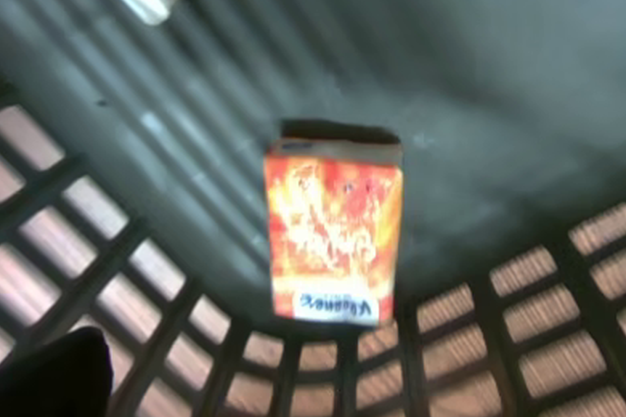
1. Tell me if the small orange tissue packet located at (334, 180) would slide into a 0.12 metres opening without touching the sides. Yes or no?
yes
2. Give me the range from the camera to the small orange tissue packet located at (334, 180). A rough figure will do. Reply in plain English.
Roughly 0.19 metres from the viewpoint.
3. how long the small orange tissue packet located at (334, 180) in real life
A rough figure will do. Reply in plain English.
I'd guess 0.08 metres.
